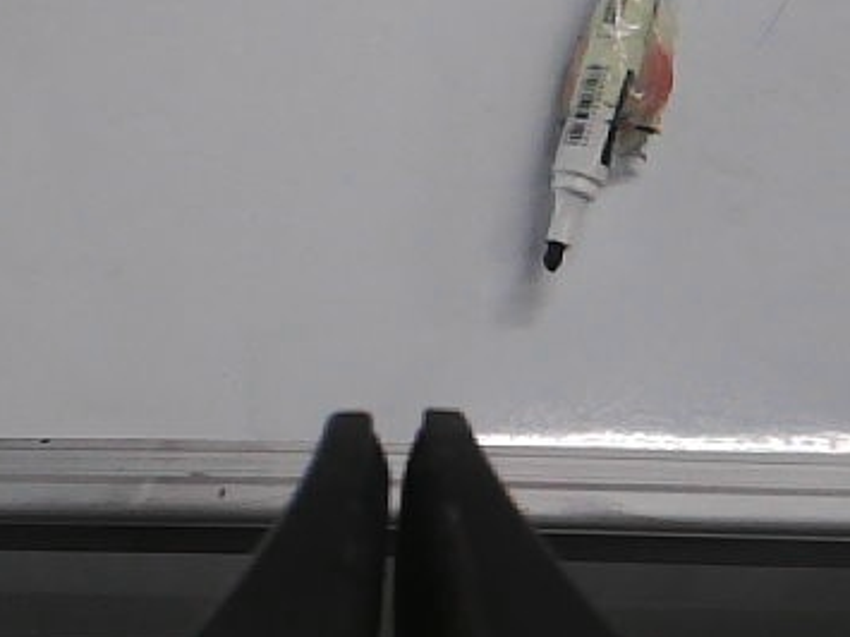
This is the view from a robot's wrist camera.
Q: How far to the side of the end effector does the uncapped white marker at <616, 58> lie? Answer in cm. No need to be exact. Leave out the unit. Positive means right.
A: 6
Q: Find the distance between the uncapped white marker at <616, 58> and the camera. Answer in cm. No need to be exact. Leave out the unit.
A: 32
